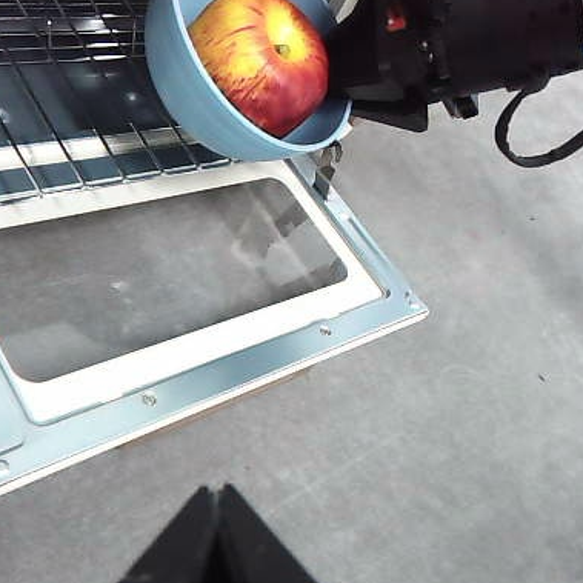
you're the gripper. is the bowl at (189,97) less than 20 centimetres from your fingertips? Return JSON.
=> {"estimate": false}
